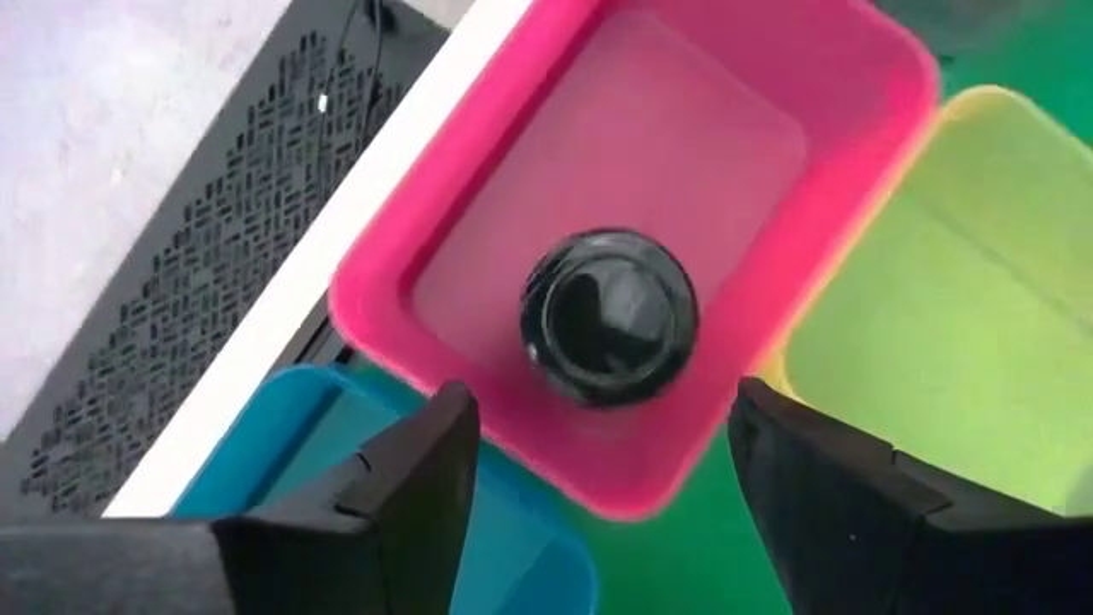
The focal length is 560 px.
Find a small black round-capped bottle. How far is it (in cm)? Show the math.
Position in the image: (610, 320)
Edge pixels: (521, 317), (697, 317)
Apparent size = 697 - 521 = 176 px
Physical size ~ 4.3 cm
Distance from the camera = focal length * physical size / apparent size = 560 * 4.3 / 176 = 13.7 cm
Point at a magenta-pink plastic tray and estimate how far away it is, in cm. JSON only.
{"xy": [448, 275], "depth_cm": 23.6}
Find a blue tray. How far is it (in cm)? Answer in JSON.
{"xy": [282, 448], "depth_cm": 22.3}
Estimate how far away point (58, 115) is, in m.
1.055
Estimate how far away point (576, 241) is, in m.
0.134
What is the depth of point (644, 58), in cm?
24.0
